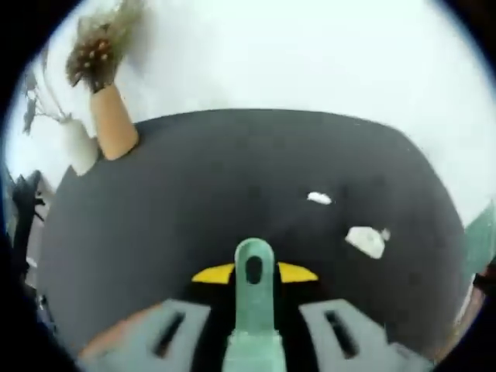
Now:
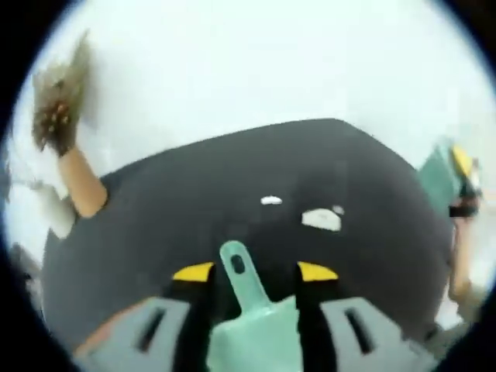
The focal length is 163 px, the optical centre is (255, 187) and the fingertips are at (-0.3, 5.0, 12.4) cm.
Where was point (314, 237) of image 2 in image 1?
[354, 261]
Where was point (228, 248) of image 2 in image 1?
[248, 248]
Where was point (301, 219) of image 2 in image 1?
[346, 234]
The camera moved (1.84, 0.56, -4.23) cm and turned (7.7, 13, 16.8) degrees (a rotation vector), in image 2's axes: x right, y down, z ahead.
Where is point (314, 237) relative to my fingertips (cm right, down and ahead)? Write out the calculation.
Match in image 1: (354, 261)
Lens distortion: too large to triangulate
Depth by eye ≈ 21.4 cm
Right of the camera ≈ 8.3 cm
Down from the camera ≈ 7.1 cm
Offset = (right, down, depth) − fingertips = (8.3, 7.1, 21.4) − (-0.3, 5.0, 12.4) = (8.6, 2.1, 9.0) cm
Is that point where the fingertips would close? no
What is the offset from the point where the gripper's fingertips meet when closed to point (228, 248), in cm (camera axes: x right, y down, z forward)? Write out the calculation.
Match in image 1: (248, 248)
Lens distortion: small
Without the rotation = (248, 248) rotated by (-7.7, -13, -16.8) degrees = (232, 281)
Shift in y = 281 − 248 = 33 px
Pixels from centre = 281 − 187 = 94 px
Depth = (focal length × move down − pixels from centre × move ahead) / shift = (163 × 0.56 − 94 × (-4.23)) / 33 = (91.28 − (-397.62)) / 33 = 488.9 / 33 = 14.8 cm
Right of the camera ≈ -2.7 cm
Down from the camera ≈ 5.8 cm
Offset = (right, down, depth) − fingertips = (-2.7, 5.8, 14.8) − (-0.3, 5.0, 12.4) = (-2.4, 0.8, 2.4) cm
Is that point where the fingertips would close? no
